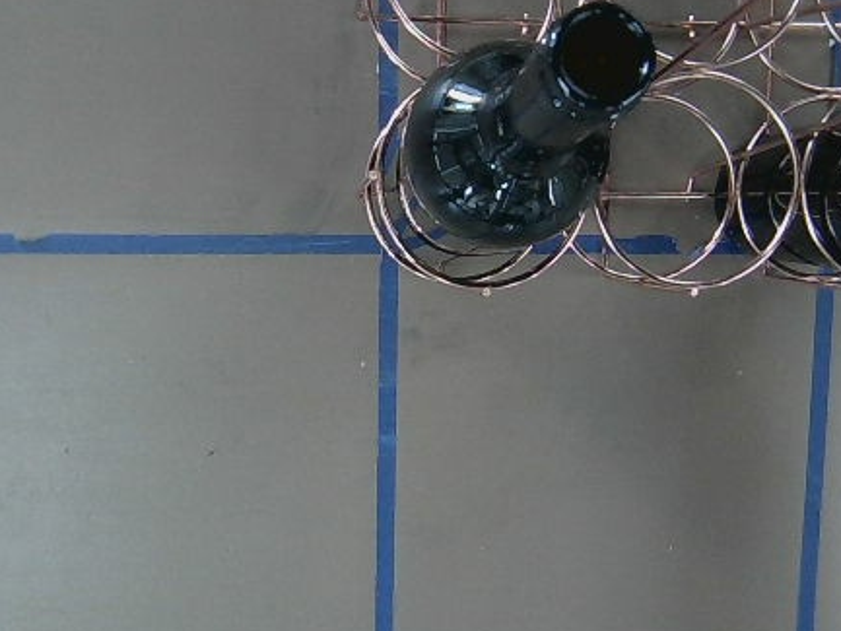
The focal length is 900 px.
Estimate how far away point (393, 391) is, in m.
0.47
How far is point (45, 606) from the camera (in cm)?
47.1
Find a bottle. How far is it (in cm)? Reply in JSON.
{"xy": [509, 127], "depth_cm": 26.8}
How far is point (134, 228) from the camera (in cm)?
45.4
